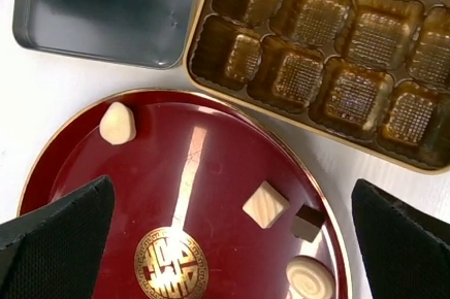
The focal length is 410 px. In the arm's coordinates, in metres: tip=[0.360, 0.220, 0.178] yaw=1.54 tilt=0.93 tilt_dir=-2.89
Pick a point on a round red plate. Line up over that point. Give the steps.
Round red plate: at (199, 157)
Going straight down, the gripper lands at: (303, 165)
Gap right in the image ≈ -0.088 m
Gap up in the image ≈ 0.002 m
Image right, in the arm's axes = (cos(yaw), sin(yaw)) = (cos(1.54), sin(1.54)) = (0.031, 1.000)
Image up, in the arm's axes = (-sin(yaw), cos(yaw)) = (-1.000, 0.031)
Move = gap right × image right + gap up × image up = -0.088 × (0.031, 1.000) + 0.002 × (-1.000, 0.031) = (-0.005, -0.088) m
New position = tip + move = (0.360, 0.220) + (-0.005, -0.088) = (0.355, 0.132) m
Distance to move = √((-0.005)² + (-0.088)²) = 0.088 m
Already lined up (within 0.02 m)? 0.088 ≥ 0.02, so no
